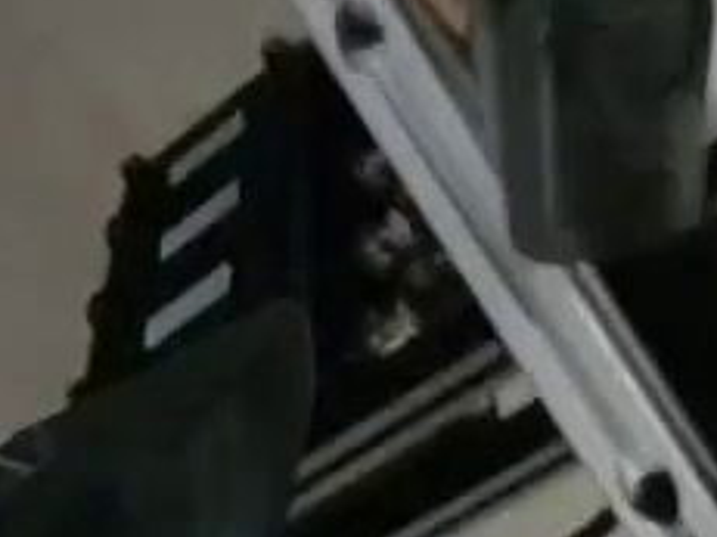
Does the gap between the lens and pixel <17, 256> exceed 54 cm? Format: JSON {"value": true}
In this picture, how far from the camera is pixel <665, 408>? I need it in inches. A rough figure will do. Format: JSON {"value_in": 8}
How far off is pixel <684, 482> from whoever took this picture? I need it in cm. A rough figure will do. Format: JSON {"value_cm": 20}
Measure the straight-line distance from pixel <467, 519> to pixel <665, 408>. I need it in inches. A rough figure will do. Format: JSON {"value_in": 6}
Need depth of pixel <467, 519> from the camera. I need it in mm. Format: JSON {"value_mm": 341}
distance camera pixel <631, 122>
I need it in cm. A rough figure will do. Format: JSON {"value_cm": 14}
